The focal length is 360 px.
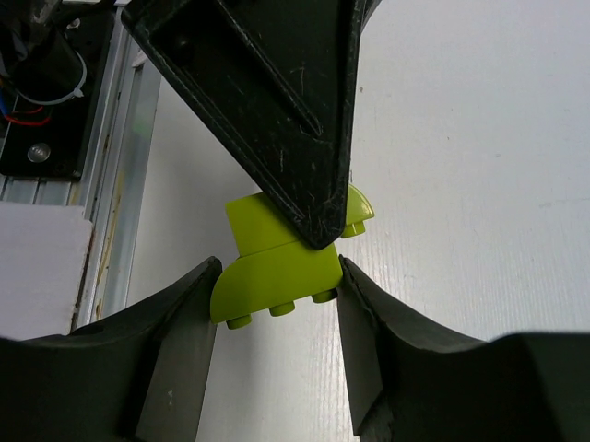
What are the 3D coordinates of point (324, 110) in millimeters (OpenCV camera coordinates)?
(9, -36, 111)

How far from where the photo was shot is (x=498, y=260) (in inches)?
12.88

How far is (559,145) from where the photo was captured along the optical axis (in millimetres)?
366

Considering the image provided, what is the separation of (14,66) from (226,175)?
0.184 m

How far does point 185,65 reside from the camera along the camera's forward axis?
10.3 cm

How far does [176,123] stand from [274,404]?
271mm

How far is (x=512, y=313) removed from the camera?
1.028ft

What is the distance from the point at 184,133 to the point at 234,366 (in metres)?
0.220

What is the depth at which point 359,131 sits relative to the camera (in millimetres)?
361

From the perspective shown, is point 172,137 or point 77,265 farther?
point 172,137

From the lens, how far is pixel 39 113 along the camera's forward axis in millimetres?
343

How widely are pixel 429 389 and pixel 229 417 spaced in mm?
270

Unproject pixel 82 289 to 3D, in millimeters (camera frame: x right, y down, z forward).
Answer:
(-182, 54, 306)

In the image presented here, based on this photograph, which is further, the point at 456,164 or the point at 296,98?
the point at 456,164

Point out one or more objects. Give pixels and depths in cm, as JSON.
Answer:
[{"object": "metal rail", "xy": [112, 139], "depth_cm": 36.0}]

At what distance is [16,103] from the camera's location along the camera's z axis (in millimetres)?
340

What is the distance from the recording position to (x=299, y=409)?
0.932 ft

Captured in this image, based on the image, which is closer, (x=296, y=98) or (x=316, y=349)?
(x=296, y=98)
